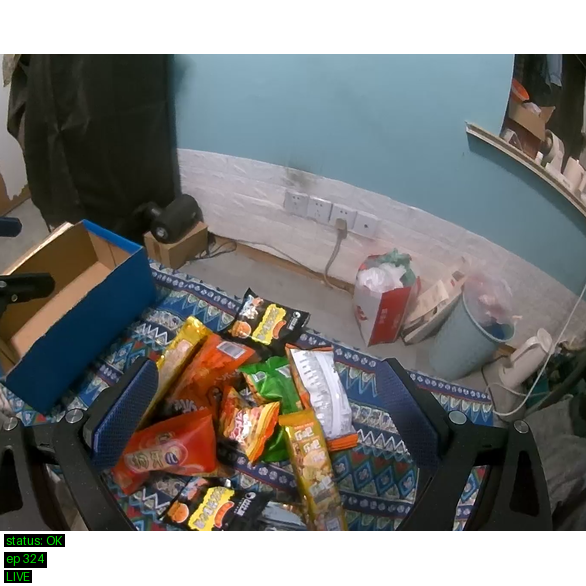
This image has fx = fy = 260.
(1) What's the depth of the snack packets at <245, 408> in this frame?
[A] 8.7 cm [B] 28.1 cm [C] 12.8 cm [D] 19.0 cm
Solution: [B] 28.1 cm
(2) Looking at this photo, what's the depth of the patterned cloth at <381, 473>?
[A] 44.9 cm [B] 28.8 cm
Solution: [B] 28.8 cm
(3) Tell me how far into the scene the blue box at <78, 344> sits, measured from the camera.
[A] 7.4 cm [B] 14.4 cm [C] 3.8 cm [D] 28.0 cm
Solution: [D] 28.0 cm
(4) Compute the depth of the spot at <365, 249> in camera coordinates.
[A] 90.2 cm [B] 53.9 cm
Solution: [A] 90.2 cm
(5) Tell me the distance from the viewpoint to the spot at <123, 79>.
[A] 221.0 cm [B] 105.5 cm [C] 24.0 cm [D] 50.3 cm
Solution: [D] 50.3 cm
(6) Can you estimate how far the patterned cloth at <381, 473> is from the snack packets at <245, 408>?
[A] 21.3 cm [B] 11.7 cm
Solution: [A] 21.3 cm
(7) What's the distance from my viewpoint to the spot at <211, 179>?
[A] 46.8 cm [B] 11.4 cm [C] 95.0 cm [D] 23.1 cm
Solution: [C] 95.0 cm
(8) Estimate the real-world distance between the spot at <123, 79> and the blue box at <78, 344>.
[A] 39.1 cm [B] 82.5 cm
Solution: [B] 82.5 cm
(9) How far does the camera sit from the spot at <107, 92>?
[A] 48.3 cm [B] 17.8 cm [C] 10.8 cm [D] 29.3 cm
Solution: [A] 48.3 cm
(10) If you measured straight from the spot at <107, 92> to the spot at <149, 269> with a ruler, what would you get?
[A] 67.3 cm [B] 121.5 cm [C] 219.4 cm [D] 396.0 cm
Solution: [A] 67.3 cm
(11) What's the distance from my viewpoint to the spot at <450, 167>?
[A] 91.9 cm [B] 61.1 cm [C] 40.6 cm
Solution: [B] 61.1 cm
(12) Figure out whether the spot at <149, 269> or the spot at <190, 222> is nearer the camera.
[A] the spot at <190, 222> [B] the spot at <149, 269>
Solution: [B] the spot at <149, 269>
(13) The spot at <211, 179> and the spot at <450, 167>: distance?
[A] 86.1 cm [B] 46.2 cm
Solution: [A] 86.1 cm
